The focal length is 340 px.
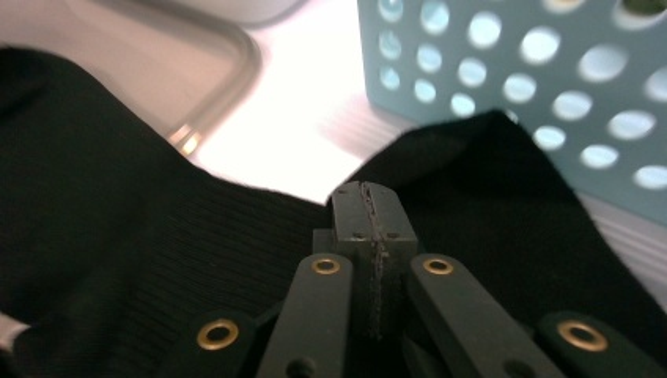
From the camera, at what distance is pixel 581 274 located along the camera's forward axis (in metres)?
0.087

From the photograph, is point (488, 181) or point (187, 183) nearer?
point (488, 181)

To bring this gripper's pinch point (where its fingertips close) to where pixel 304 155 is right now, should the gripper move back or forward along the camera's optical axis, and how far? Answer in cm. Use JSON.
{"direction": "forward", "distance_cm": 3.3}

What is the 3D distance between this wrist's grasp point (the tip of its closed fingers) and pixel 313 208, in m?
0.021

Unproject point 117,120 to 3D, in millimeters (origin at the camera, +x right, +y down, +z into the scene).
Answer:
(-100, -32, 158)

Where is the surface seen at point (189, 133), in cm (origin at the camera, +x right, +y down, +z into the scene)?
(-6.6, -2.6, 15.7)

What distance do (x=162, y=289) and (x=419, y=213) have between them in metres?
0.089

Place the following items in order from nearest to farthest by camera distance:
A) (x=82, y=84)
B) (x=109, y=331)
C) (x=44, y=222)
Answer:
(x=109, y=331) < (x=44, y=222) < (x=82, y=84)

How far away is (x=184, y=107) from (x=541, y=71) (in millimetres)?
150

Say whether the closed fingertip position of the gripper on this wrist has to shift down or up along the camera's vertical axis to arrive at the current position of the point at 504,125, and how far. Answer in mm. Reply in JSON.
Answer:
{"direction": "up", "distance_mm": 25}

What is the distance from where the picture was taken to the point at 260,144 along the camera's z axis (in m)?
0.151

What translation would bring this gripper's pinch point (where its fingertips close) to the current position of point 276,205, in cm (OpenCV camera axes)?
(-3.0, 0.0, 1.6)

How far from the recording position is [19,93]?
0.558ft

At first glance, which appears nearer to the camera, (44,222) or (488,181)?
(488,181)

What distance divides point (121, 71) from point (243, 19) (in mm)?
72

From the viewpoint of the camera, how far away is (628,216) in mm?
116

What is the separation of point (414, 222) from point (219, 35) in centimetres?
15.9

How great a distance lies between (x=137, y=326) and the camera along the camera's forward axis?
111 mm

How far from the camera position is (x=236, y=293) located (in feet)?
0.371

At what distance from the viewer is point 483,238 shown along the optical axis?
9.4 centimetres

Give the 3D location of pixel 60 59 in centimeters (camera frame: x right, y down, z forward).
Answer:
(-14.5, -6.9, 18.1)

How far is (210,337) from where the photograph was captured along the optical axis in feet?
0.184

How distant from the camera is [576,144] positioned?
0.107 meters

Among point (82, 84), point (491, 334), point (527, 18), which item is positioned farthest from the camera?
point (82, 84)

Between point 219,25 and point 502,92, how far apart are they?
158 millimetres

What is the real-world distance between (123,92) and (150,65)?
2.1cm
